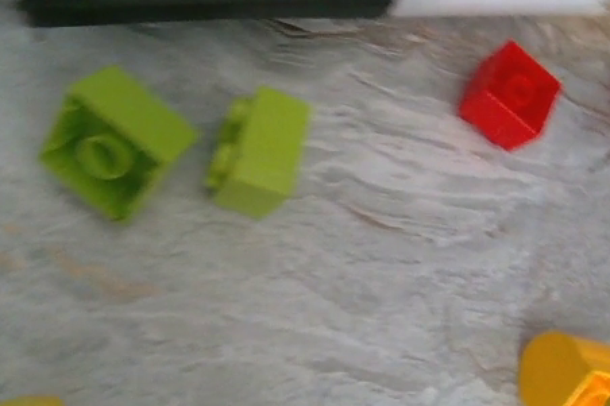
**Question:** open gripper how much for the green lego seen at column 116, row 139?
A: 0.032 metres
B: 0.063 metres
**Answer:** A

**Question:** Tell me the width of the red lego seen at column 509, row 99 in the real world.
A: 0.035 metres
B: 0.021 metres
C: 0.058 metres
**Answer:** A

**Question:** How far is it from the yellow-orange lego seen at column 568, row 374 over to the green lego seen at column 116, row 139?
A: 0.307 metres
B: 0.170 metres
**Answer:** B

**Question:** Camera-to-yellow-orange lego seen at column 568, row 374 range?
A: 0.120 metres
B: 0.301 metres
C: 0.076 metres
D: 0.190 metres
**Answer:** D

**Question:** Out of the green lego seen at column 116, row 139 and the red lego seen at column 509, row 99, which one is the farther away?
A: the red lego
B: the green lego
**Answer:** A

